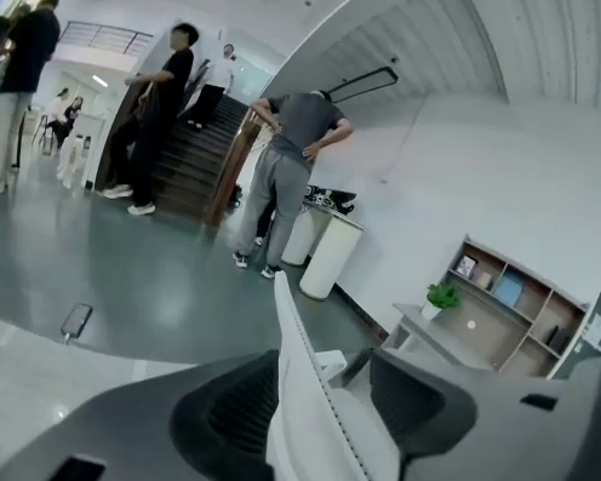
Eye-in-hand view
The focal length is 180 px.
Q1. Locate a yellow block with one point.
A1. No yellow block visible.

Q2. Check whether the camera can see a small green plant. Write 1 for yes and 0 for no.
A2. 1

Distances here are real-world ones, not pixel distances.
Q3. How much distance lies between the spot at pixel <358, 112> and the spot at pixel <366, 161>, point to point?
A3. 1.16m.

